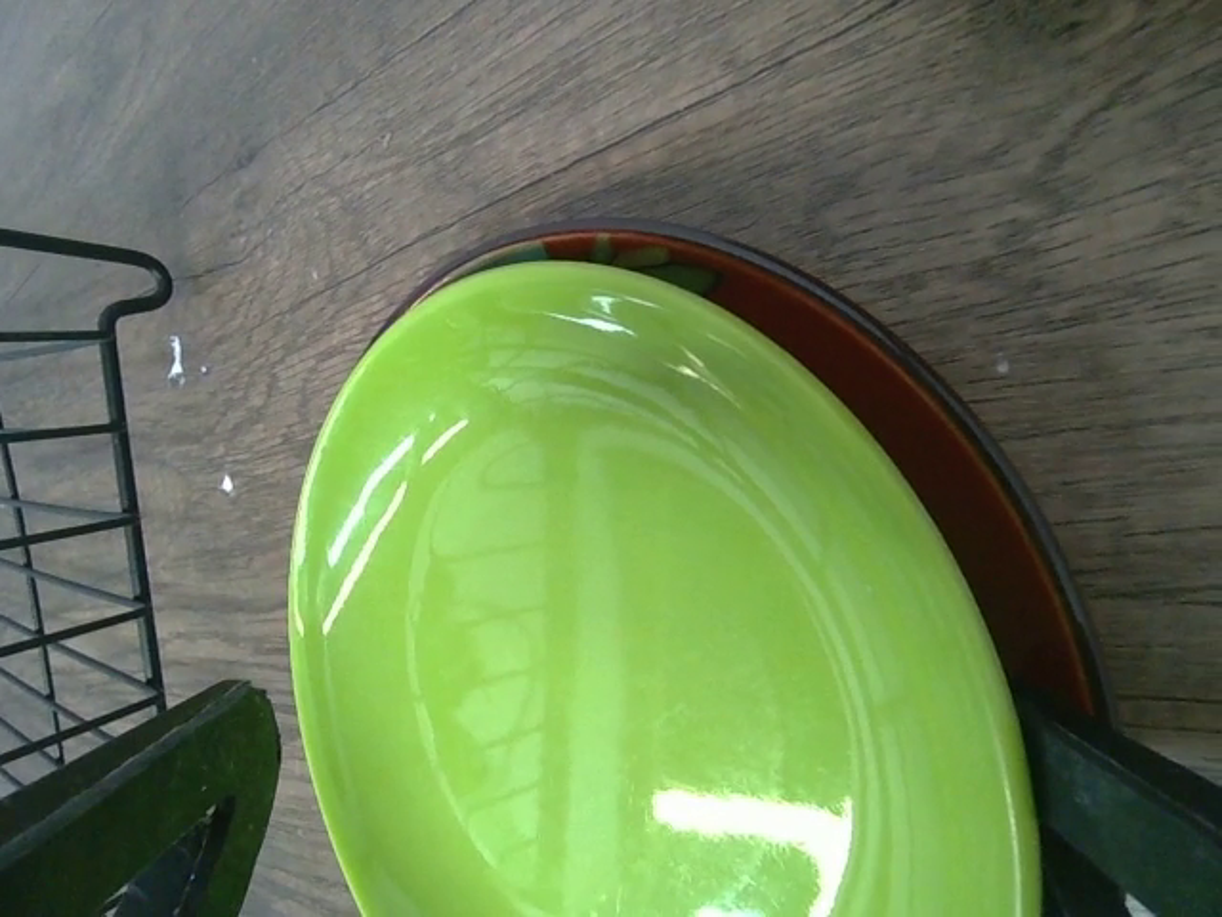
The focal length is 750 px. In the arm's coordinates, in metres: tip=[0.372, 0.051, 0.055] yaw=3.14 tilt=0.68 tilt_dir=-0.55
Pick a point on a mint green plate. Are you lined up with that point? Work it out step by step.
Mint green plate: at (642, 650)
Where the gripper would land if lowered vertically: (733, 651)
Error right in the picture ~ -0.019 m
Error up in the picture ~ -0.004 m
Picture right, in the arm's axes = (cos(yaw), sin(yaw)) = (cos(3.14), sin(3.14)) = (-1.000, 0.002)
Picture up, in the arm's axes = (-sin(yaw), cos(yaw)) = (-0.002, -1.000)
Move = error right * picture right + error up * picture up = -0.019 * (-1.000, 0.002) + (-0.004) * (-0.002, -1.000) = (0.019, 0.004) m
Target = tip + move = (0.372, 0.051) + (0.019, 0.004) = (0.391, 0.055) m
Length of the move = sqrt(0.019**2 + 0.004**2) = 0.019 m
Lined up (within 0.02 m)? 0.019 < 0.02, so yes
